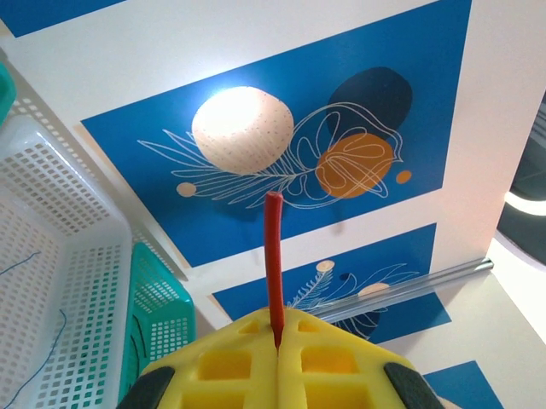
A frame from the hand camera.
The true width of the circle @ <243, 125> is 6.3 in.
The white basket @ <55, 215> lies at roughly 20.7 in from the camera.
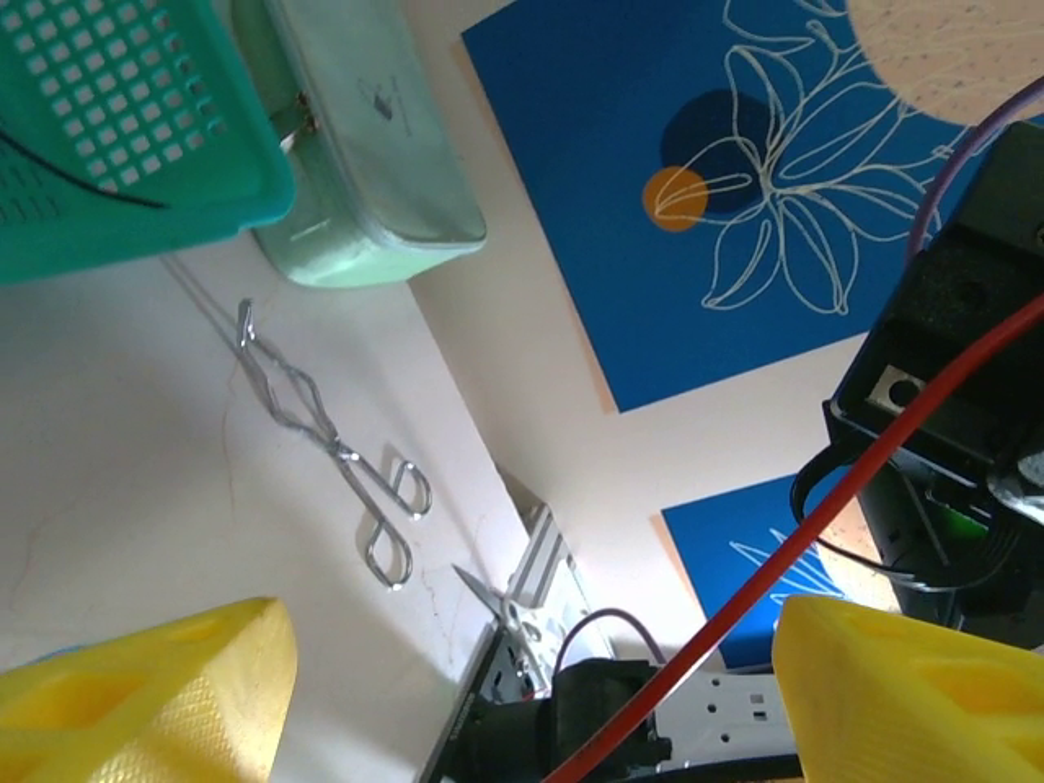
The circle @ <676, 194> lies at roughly 24.3 in from the camera.
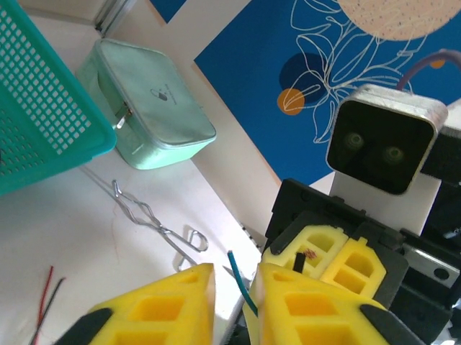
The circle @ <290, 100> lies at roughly 25.4 in from the camera.
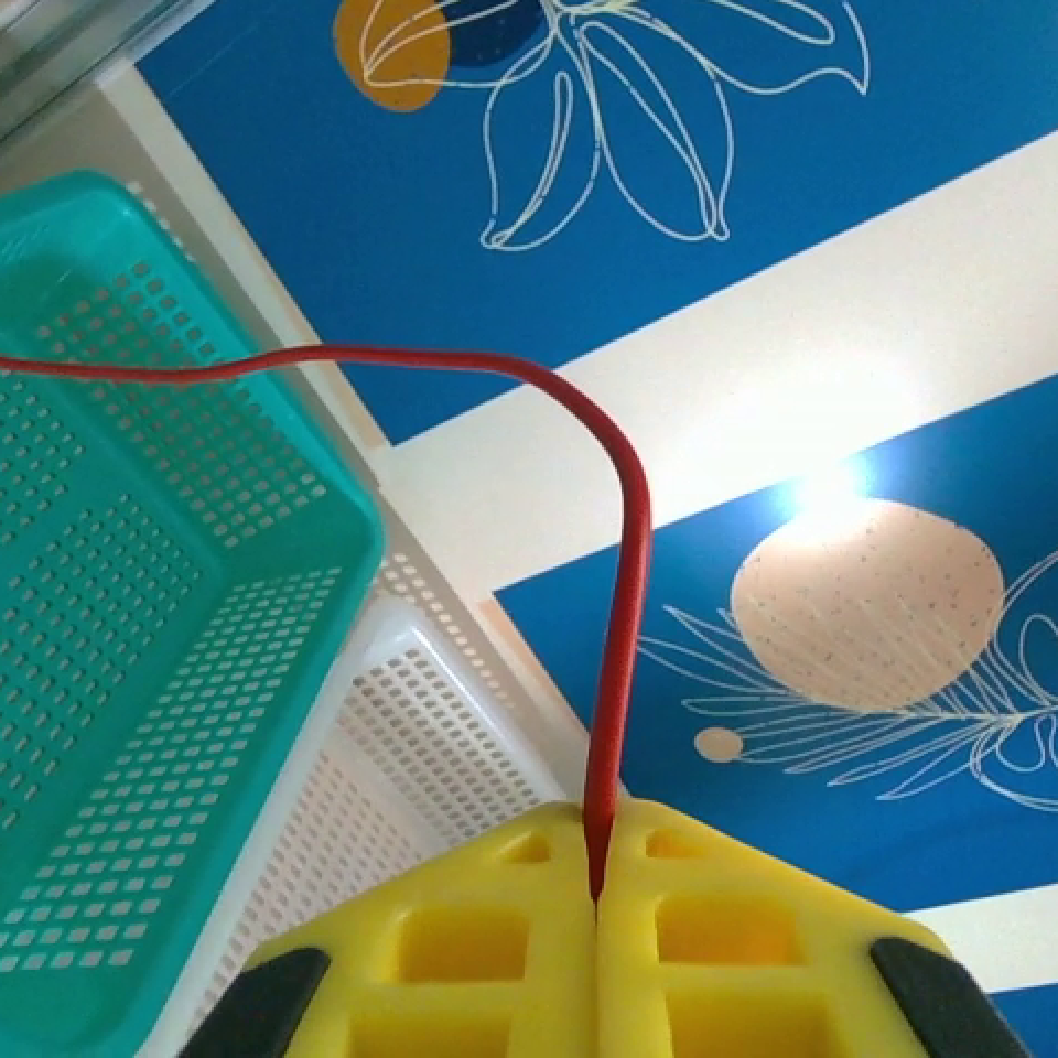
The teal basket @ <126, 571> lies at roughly 19.3 in from the camera.
